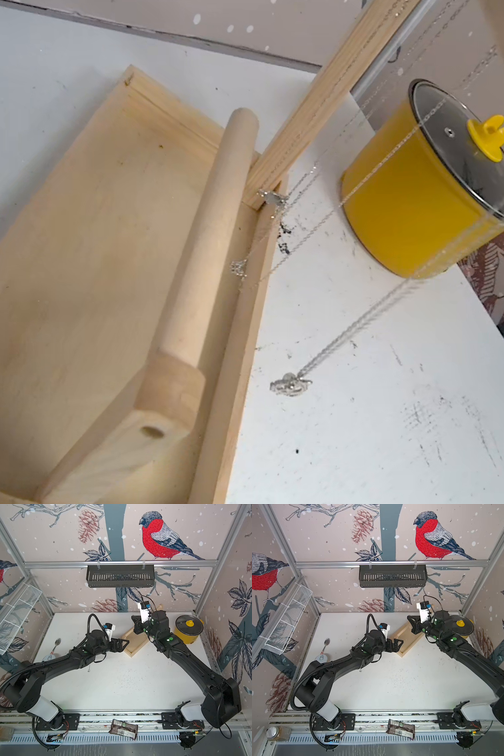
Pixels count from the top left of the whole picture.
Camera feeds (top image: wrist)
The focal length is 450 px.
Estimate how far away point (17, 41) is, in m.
0.34
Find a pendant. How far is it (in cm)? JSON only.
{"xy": [289, 385], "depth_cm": 34.0}
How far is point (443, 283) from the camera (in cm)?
55.1
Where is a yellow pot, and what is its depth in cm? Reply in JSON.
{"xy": [416, 206], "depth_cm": 42.6}
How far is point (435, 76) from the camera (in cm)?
63.5
